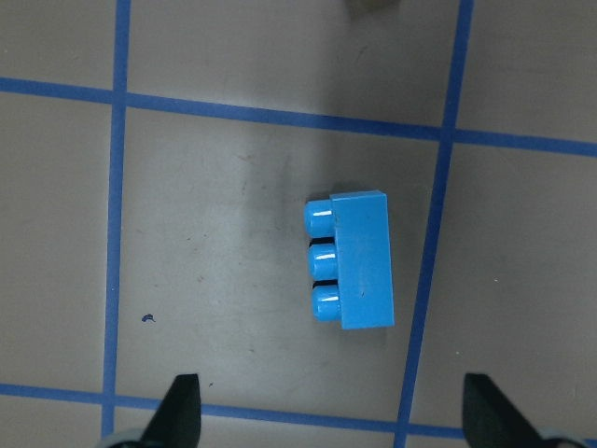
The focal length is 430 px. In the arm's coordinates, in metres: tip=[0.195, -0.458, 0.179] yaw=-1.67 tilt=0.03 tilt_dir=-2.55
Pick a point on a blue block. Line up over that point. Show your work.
Blue block: pixel (353, 218)
Going straight down, the gripper lands at: (315, 277)
Error right in the image ≈ 0.026 m
Error up in the image ≈ 0.042 m
Image right, in the arm's axes = (cos(yaw), sin(yaw)) = (cos(-1.67), sin(-1.67)) = (-0.099, -0.995)
Image up, in the arm's axes = (-sin(yaw), cos(yaw)) = (0.995, -0.099)
Move = error right × image right + error up × image up = 0.026 × (-0.099, -0.995) + 0.042 × (0.995, -0.099) = (0.039, -0.030) m
New position = tip + move = (0.195, -0.458) + (0.039, -0.030) = (0.234, -0.488) m
Length of the move = √(0.039² + (-0.030)²) = 0.049 m
Lined up to begin with (within 0.02 m)? 0.049 ≥ 0.02, so no
